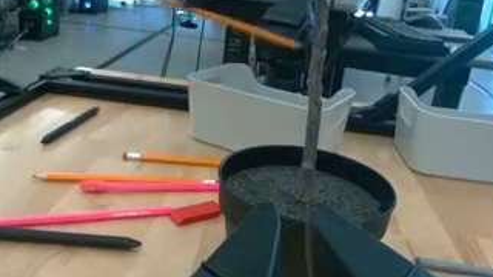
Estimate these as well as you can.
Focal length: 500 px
Q1. how far till the fingertips are even with the pink pencil near <88, 185>
Reply in plain English.
A1. The pink pencil near <88, 185> is 365 millimeters ahead.

Q2. distance gripper fingertips→the plant pot near <365, 183>? Reply in plain English.
A2. Approximately 267 millimeters.

Q3. how much to nudge the hand left or right for the pink pencil near <88, 185>
Reply in plain English.
A3. Probably 175 millimeters left.

